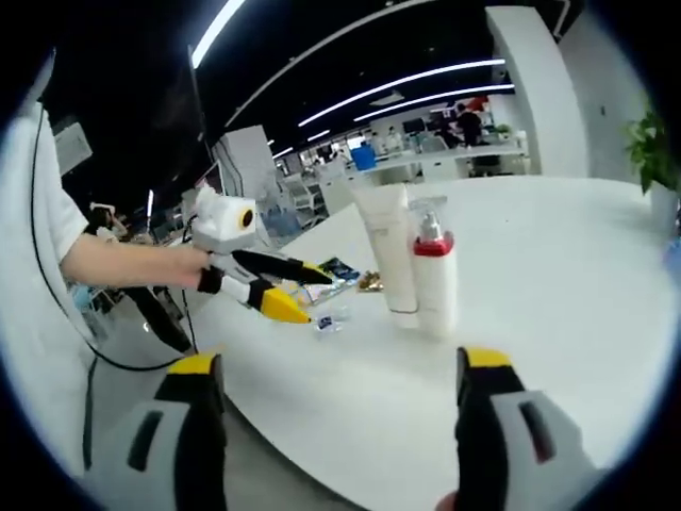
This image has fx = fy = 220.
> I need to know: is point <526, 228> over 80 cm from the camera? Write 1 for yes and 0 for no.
0
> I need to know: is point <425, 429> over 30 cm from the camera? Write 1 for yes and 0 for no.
0
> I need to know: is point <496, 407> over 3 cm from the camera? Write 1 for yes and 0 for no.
1
